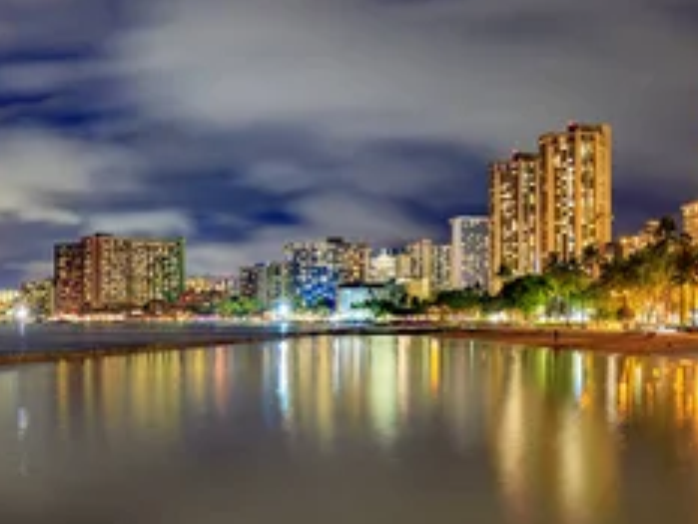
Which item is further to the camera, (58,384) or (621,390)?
(58,384)

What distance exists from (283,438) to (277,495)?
933cm

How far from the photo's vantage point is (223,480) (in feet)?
71.4

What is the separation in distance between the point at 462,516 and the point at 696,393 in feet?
80.9

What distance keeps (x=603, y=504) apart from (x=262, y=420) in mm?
18384

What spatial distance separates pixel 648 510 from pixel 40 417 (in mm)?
24385

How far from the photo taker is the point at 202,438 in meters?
29.4

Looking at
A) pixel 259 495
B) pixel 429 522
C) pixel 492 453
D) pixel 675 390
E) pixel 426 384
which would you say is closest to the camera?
pixel 429 522

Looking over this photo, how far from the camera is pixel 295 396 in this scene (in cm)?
4418

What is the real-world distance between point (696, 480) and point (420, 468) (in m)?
5.82

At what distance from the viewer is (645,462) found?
21.4 m

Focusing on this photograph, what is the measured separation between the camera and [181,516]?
1781 centimetres

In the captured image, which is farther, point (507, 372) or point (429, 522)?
point (507, 372)

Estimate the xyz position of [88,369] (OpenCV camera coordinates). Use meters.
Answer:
(-15.64, 6.58, 67.32)

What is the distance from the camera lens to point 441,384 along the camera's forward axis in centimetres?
4913

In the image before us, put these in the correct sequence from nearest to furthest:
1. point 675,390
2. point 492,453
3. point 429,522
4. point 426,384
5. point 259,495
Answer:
point 429,522, point 259,495, point 492,453, point 675,390, point 426,384

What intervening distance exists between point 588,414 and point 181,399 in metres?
17.6

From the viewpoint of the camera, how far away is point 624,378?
49.3 m

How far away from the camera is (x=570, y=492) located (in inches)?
725

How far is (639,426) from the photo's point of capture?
28279mm

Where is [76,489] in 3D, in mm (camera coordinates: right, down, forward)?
(-5077, 4297, 20879)

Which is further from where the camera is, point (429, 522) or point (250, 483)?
point (250, 483)

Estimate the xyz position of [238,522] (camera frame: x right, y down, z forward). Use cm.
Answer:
(-171, 409, 1711)
